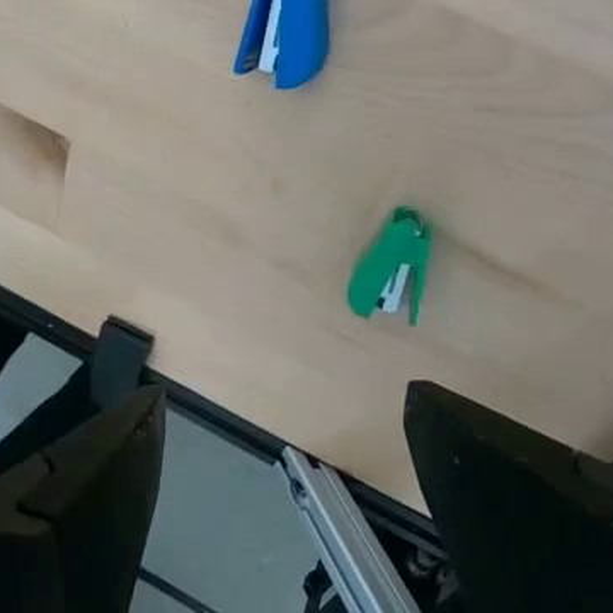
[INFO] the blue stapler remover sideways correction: 0.6 cm right.
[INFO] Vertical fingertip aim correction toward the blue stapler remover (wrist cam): Up.
